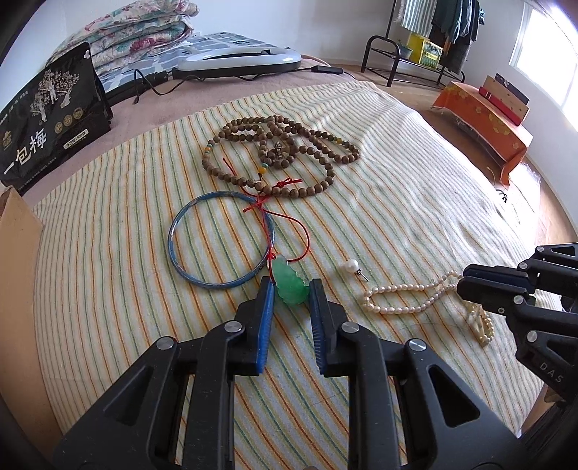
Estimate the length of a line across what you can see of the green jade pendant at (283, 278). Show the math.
Physical size ≈ 2.9 cm
Opposite edges: (271, 264), (303, 302)
Size in the image = √((303 - 271)² + (302 - 264)²) = 50 px
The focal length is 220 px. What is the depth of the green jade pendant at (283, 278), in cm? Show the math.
Distance = focal length × physical size / size in the image = 220 × 2.9 / 50 = 12.8 cm
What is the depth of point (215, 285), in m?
0.119
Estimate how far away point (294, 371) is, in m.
0.098
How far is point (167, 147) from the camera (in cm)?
18.5
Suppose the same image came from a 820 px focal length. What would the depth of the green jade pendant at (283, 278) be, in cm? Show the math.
Distance = focal length × physical size / size in the image = 820 × 2.9 / 50 = 47.6 cm
